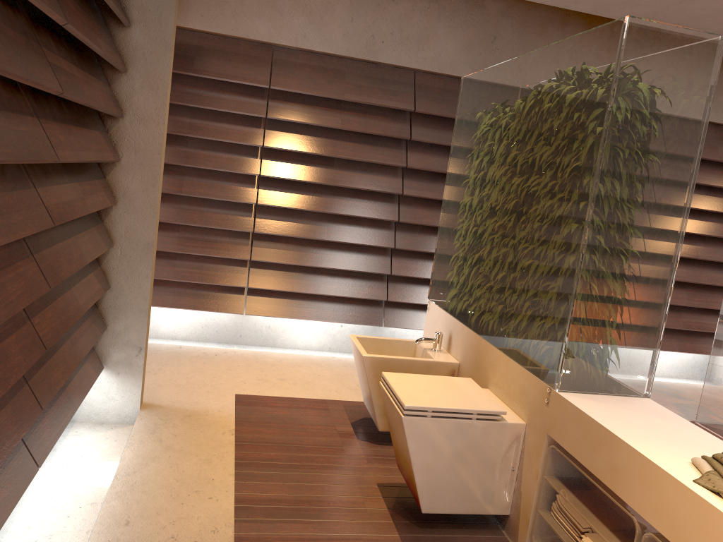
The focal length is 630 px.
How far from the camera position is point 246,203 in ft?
13.9

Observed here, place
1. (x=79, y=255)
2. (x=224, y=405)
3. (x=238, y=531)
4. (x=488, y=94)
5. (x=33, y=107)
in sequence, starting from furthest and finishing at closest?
(x=224, y=405)
(x=488, y=94)
(x=79, y=255)
(x=238, y=531)
(x=33, y=107)

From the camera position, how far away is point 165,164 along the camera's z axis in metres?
4.09

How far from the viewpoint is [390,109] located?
4316mm

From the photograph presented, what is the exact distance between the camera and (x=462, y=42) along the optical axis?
4.31 m

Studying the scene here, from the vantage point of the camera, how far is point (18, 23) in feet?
5.24

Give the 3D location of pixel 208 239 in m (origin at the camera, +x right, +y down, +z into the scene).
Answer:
(-1.02, -0.21, 4.18)

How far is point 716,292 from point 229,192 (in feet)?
12.8

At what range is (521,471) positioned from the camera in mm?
2248

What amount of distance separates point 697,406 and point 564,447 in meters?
2.81

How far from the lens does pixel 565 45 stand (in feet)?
7.39

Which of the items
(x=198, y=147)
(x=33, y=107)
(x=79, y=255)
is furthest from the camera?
(x=198, y=147)

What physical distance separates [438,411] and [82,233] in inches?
58.9

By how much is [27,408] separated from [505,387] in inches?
65.0

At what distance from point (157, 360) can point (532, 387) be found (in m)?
2.32

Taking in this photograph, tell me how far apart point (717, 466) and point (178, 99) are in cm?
352

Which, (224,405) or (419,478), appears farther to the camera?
(224,405)

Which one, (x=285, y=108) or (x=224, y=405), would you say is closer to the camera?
(x=224, y=405)

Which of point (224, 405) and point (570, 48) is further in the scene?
point (224, 405)

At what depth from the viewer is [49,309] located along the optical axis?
2033mm

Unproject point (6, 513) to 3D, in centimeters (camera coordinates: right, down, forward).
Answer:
(-95, 65, 167)

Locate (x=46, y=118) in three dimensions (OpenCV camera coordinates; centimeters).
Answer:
(-93, -45, 185)

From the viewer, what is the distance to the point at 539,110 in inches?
94.4
